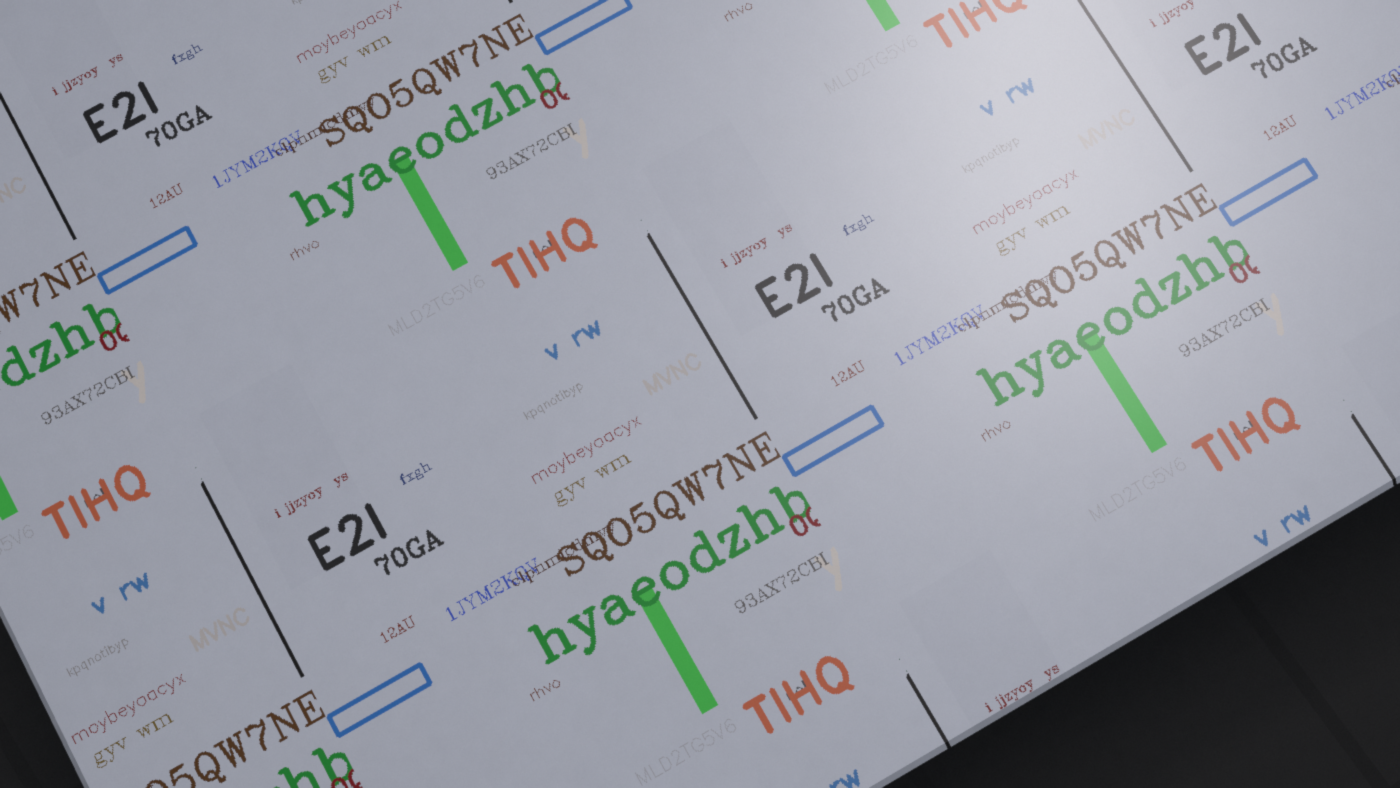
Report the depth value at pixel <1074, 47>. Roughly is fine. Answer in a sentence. The distance from the camera to pixel <1074, 47> comes out to 24cm.
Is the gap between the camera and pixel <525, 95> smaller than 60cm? Yes
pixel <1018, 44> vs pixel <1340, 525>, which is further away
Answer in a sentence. Given pixel <1018, 44> and pixel <1340, 525>, the farther one from the lens is pixel <1340, 525>.
